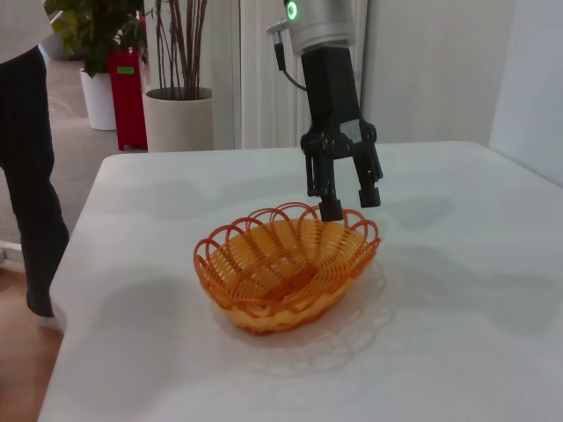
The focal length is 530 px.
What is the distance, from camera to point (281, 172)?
740 mm

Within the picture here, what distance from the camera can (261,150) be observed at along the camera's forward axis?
0.84 meters

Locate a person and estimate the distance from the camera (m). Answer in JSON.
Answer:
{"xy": [31, 157], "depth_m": 1.191}

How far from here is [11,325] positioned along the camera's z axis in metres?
1.44

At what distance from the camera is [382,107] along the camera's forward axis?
1.49m

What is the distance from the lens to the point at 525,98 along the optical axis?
767mm

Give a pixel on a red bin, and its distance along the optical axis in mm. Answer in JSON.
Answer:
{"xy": [127, 98], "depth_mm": 2543}

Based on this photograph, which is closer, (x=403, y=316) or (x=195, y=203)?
(x=403, y=316)

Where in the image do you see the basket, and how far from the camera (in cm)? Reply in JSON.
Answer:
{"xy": [287, 264], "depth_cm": 46.9}

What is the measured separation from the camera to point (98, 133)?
294.2 cm

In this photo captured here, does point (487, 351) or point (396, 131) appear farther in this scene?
point (396, 131)

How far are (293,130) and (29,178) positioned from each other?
0.78 m

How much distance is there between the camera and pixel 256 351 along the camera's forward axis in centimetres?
37.4

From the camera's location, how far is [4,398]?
1.20m

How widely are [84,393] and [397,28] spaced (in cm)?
123.6

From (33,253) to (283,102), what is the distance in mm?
820

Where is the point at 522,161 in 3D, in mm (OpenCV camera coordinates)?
(342, -74, 779)

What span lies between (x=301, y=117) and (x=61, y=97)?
2706 millimetres

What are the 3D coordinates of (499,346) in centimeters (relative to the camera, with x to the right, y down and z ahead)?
(15.1, 9.6, 38.2)

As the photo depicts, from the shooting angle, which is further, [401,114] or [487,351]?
[401,114]
